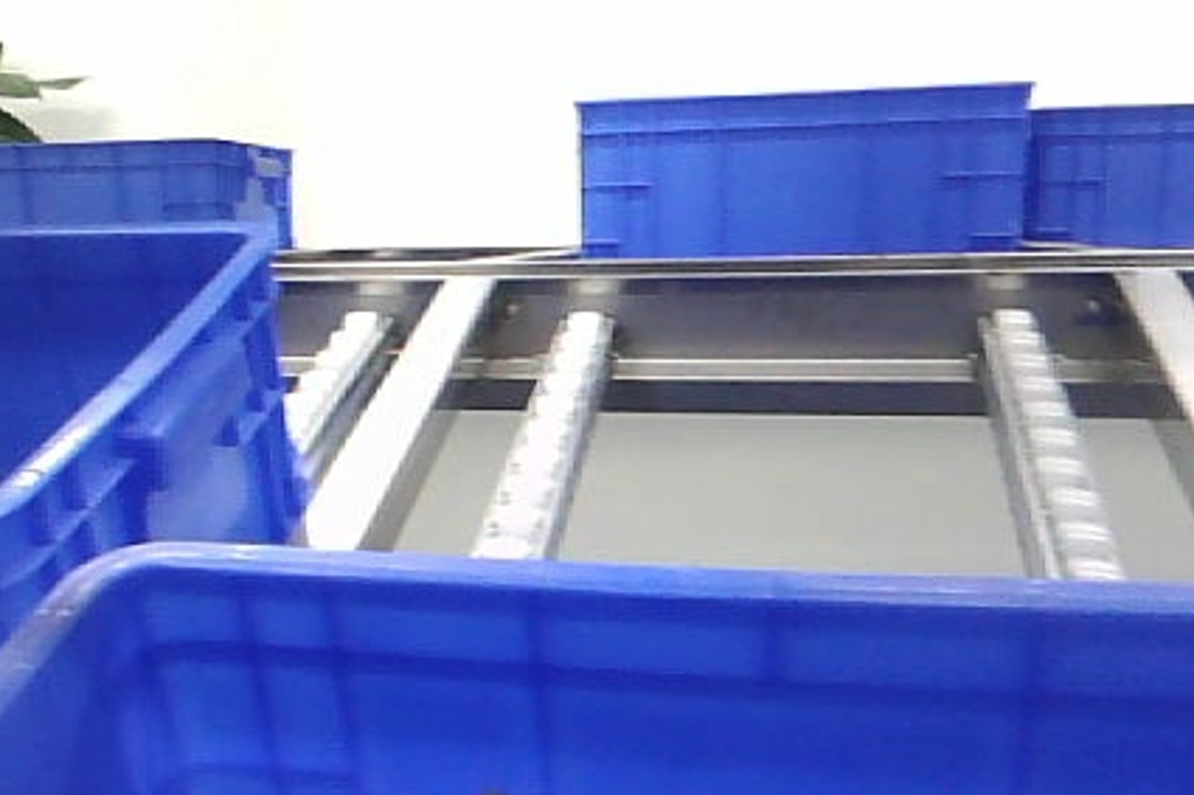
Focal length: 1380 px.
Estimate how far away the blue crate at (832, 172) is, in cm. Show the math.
Actual size ≈ 41.1 cm
Edge pixels: (585, 183), (1023, 166)
Size in the image = √((1023 - 585)² + (183 - 166)²) = 438 px
Depth = focal length × actual size / size in the image = 1380 × 41.1 / 438 = 129.5 cm
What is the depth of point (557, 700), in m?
0.42
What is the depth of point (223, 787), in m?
0.47
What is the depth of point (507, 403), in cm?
106.6
